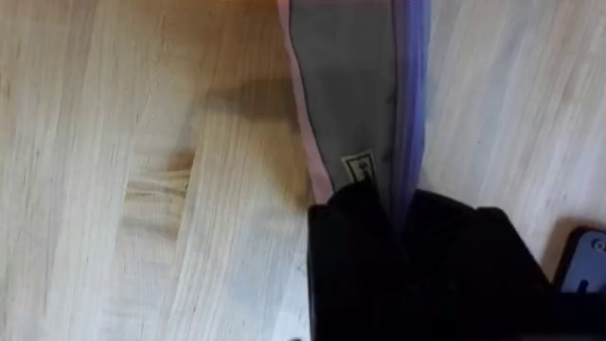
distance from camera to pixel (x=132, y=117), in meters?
0.258

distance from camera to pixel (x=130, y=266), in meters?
0.272

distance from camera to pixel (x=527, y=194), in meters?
0.257

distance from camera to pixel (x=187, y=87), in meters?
0.254

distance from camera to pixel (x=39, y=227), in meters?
0.271

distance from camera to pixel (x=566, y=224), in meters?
0.259

